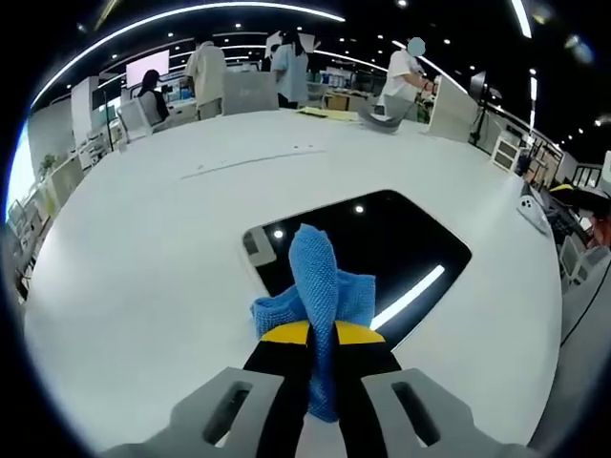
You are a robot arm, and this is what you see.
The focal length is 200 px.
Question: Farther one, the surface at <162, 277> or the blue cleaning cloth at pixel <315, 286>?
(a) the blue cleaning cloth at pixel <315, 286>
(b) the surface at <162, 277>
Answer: b

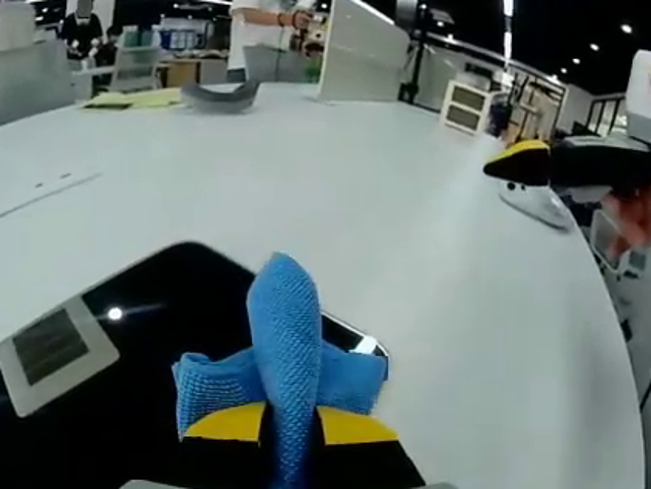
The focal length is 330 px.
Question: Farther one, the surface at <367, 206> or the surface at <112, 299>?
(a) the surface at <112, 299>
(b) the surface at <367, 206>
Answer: b

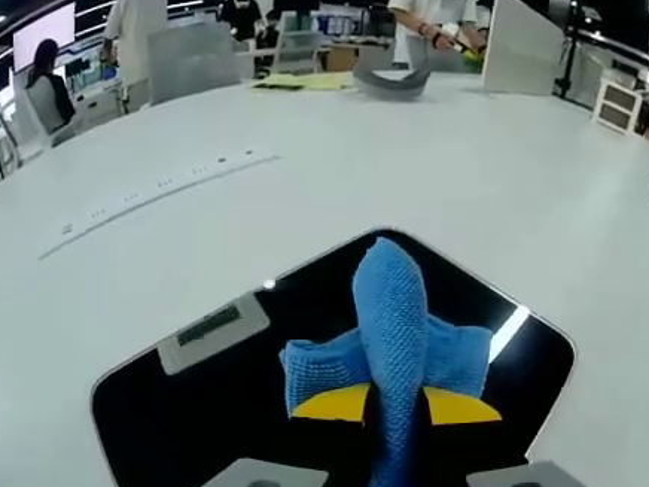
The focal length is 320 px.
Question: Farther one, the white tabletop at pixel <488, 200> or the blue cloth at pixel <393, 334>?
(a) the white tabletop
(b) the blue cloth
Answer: a

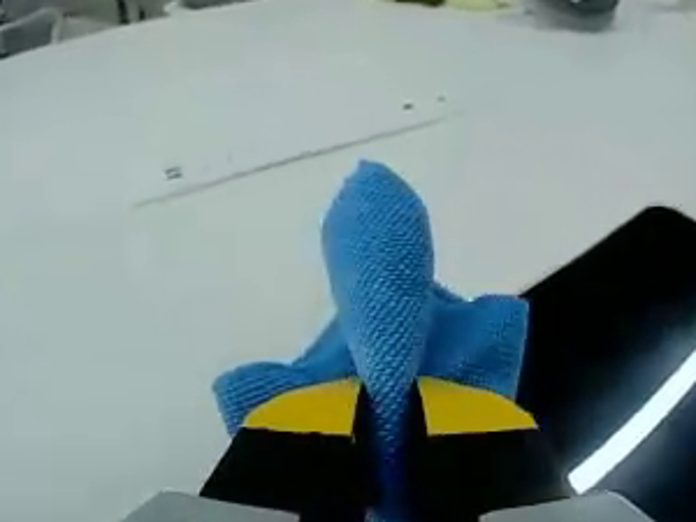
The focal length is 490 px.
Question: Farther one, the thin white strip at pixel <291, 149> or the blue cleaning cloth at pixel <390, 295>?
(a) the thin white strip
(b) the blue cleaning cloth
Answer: a

